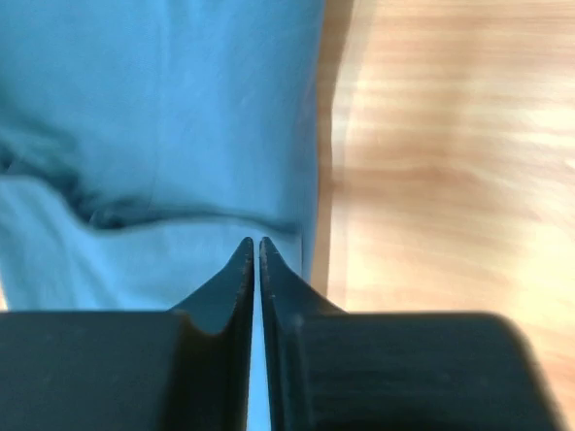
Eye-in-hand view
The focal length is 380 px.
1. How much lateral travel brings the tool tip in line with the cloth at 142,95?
Left 55 millimeters.
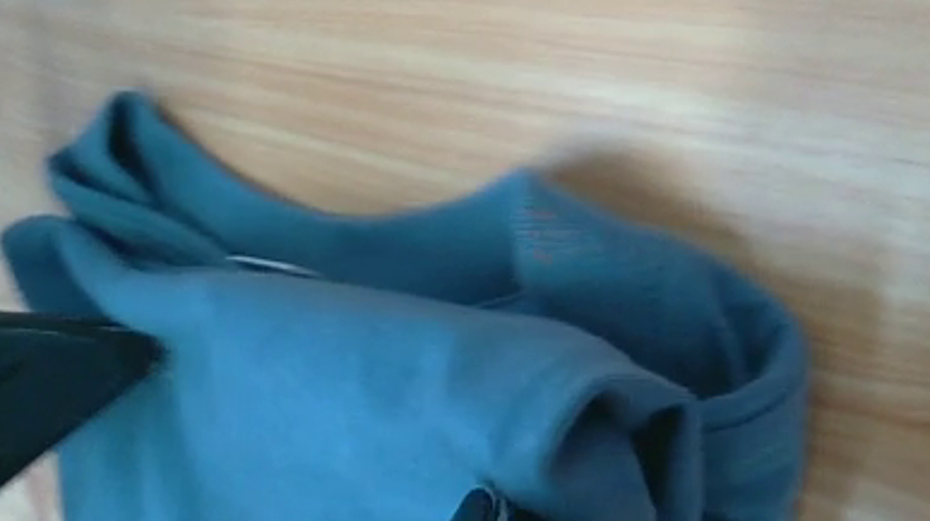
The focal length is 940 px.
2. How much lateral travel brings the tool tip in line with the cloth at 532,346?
Right 5 millimeters.
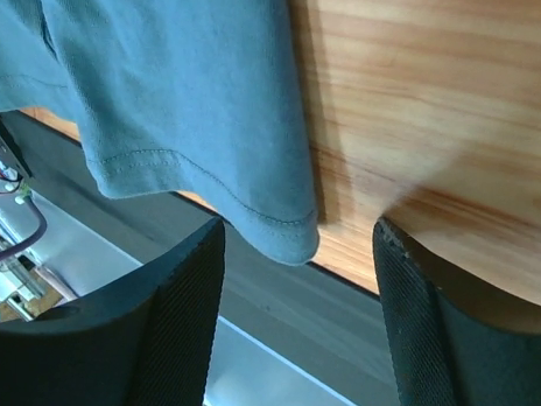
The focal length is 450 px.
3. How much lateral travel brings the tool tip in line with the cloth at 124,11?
Left 55 millimeters.
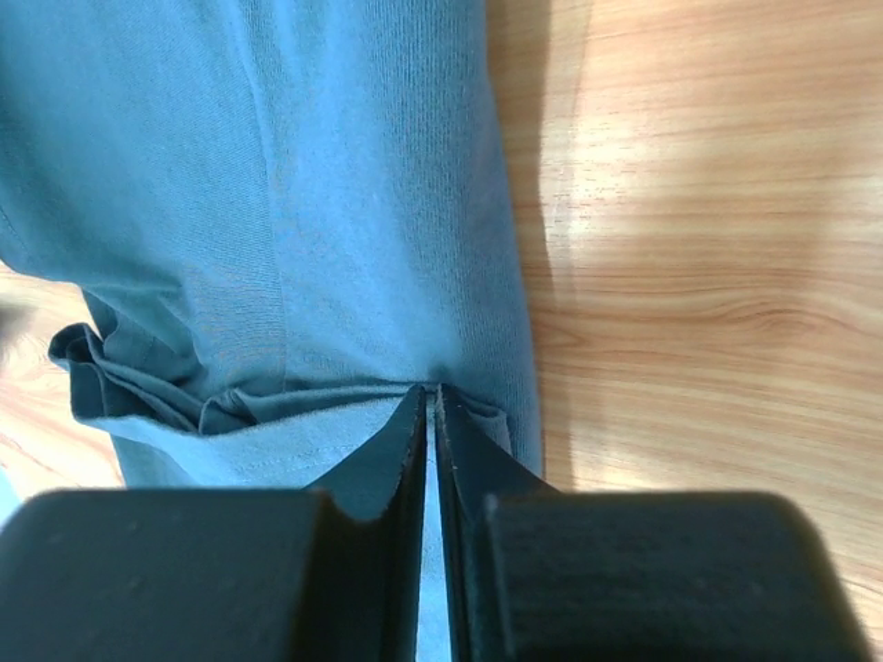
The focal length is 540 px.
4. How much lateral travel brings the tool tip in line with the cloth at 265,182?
Left 48 millimeters.
